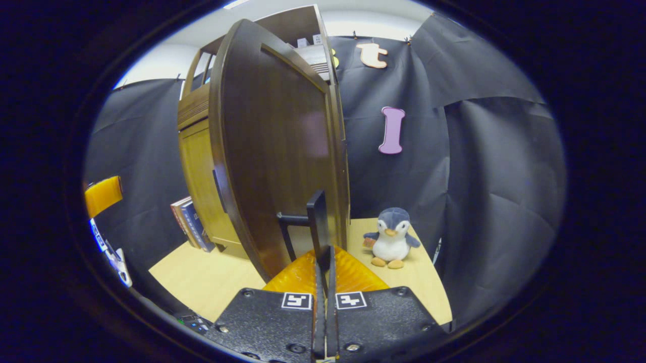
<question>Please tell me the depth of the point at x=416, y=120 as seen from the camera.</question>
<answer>754 millimetres.</answer>
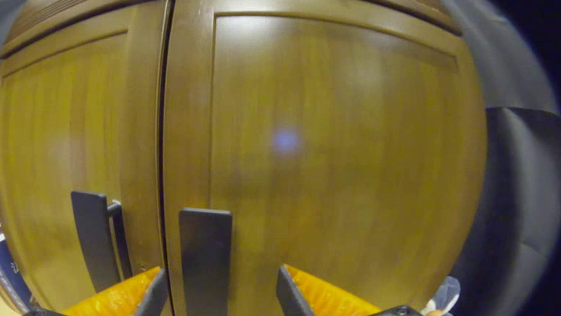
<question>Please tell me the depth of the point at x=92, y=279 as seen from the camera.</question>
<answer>109 millimetres.</answer>
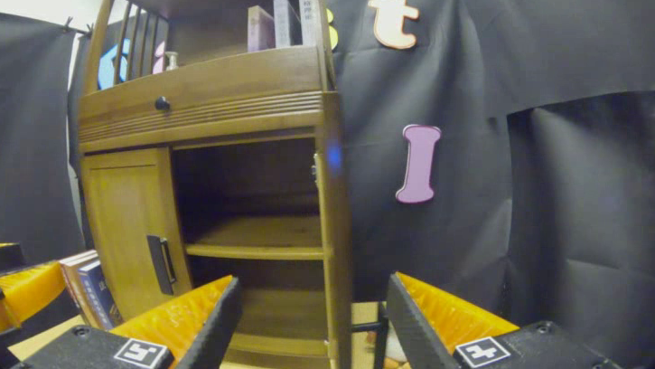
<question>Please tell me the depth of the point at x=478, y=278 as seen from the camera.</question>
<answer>974 millimetres.</answer>
